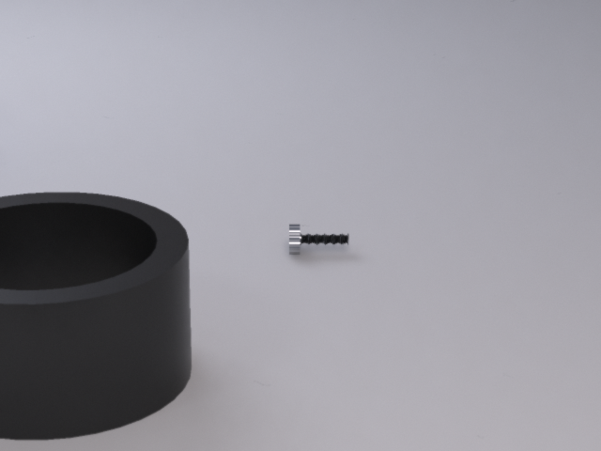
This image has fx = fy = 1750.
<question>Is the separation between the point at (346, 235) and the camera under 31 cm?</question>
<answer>No.</answer>
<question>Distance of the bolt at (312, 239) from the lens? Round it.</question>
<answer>70 cm.</answer>
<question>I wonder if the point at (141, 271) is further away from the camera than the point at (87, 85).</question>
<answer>No.</answer>
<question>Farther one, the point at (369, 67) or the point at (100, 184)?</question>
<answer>The point at (369, 67).</answer>
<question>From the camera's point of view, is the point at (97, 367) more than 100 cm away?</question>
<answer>No.</answer>
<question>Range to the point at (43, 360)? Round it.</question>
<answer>55 cm.</answer>
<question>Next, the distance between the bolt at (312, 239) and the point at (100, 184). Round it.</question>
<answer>12 cm.</answer>
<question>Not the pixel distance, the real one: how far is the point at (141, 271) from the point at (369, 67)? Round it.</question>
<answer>40 cm.</answer>
